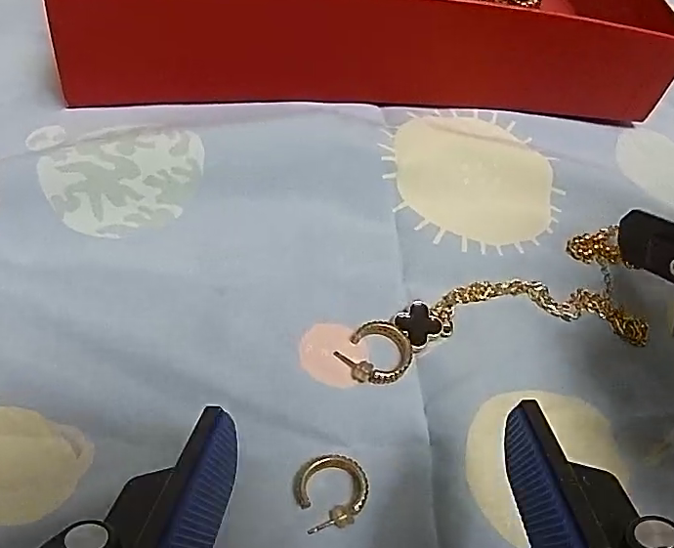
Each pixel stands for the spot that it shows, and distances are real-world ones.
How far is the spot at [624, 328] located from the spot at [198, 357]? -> My estimate is 13.5 cm.
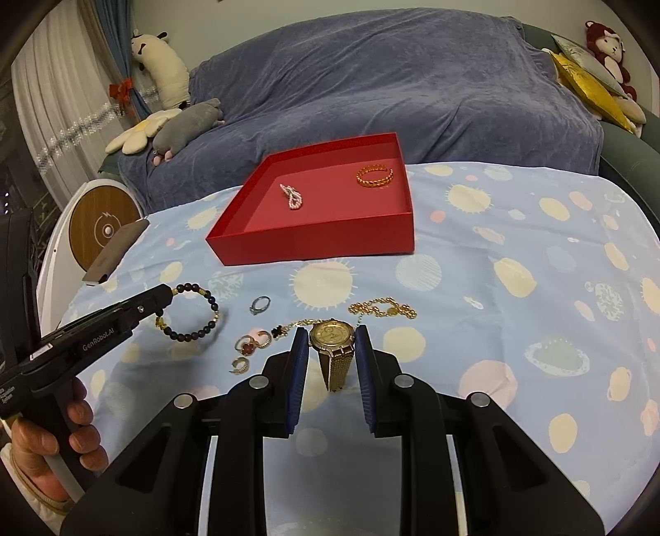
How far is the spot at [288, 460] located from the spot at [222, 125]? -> My estimate is 137.0 cm.
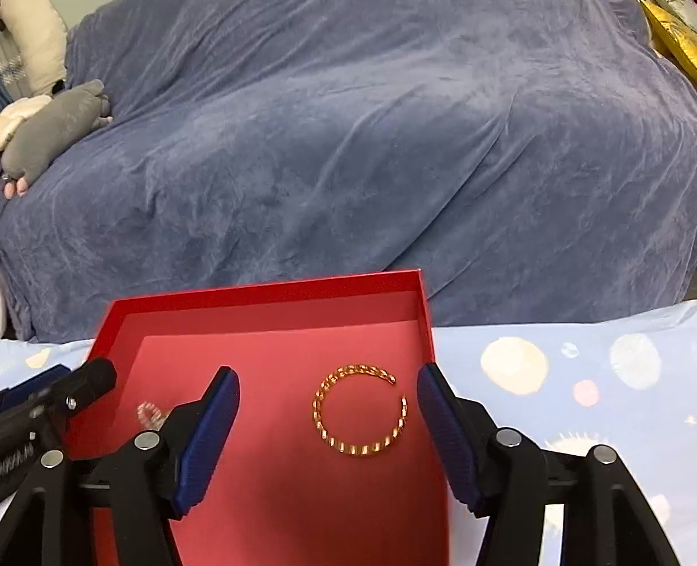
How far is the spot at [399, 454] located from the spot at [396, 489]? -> My estimate is 2.1 cm.
